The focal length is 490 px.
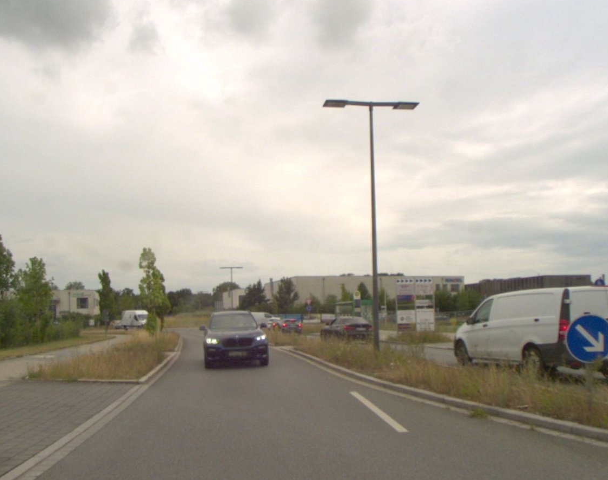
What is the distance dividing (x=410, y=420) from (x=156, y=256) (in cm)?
2611

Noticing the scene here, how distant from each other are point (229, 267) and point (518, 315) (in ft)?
148

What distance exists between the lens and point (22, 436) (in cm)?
621

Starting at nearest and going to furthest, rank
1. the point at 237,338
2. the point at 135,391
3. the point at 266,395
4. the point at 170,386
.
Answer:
the point at 266,395, the point at 135,391, the point at 170,386, the point at 237,338

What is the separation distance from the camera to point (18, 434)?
20.5ft

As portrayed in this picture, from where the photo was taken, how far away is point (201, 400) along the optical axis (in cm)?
891

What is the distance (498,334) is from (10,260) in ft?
89.0

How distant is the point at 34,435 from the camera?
632 cm

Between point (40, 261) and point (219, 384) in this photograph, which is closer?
point (219, 384)

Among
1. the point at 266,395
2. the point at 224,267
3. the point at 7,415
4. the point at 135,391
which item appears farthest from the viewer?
the point at 224,267

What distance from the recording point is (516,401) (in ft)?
22.1

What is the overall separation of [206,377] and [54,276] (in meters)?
35.4

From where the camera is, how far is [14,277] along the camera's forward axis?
2760 cm

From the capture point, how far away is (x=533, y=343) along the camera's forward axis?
10.3m

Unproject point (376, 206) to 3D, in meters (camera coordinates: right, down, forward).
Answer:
(1.80, -0.79, 13.62)

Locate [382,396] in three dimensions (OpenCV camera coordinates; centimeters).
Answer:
(139, 288, 890)

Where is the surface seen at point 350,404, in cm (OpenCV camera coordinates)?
(76, 281, 819)

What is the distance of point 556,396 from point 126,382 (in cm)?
889

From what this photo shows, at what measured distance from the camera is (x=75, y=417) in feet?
24.2

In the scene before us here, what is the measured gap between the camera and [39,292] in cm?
3402

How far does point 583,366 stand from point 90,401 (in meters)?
8.11

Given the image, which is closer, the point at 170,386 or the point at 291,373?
the point at 170,386

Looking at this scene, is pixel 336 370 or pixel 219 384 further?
pixel 336 370
